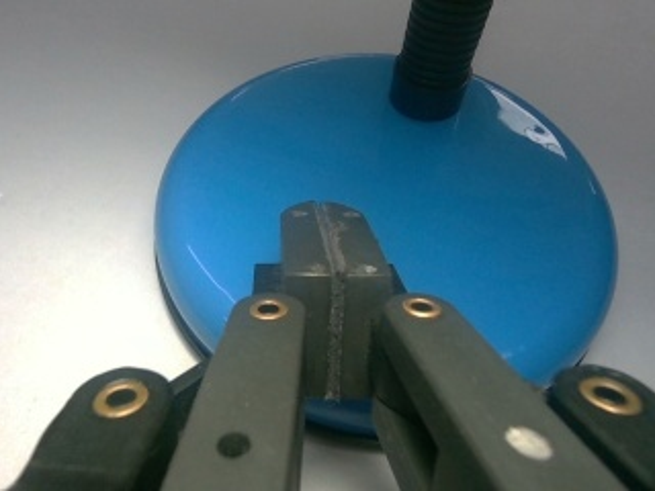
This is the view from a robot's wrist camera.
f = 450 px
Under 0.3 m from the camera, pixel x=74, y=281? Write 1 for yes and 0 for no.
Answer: 1
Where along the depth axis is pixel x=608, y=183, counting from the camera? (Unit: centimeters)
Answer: about 17.6 cm
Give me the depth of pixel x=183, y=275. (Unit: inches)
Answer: about 4.6 in
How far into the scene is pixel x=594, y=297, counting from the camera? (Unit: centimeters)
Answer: about 12.2 cm
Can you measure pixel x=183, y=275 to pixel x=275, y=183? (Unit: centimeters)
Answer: about 3.8 cm
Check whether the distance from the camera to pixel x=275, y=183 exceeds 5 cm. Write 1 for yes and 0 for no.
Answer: 1
